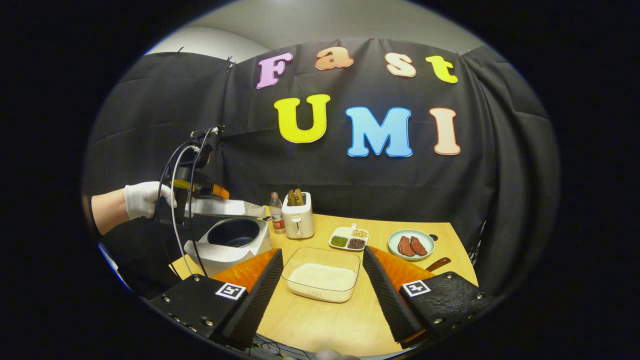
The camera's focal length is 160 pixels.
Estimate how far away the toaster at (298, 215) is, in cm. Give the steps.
Physical size ≈ 11.6 cm
Edges: (283, 217), (312, 214)
Size in the image = √((312 - 283)² + (217 - 214)²) = 29 px
Depth = focal length × physical size / size in the image = 160 × 11.6 / 29 = 64.0 cm
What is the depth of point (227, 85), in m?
0.82
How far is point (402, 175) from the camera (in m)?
0.77
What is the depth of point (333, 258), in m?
0.49
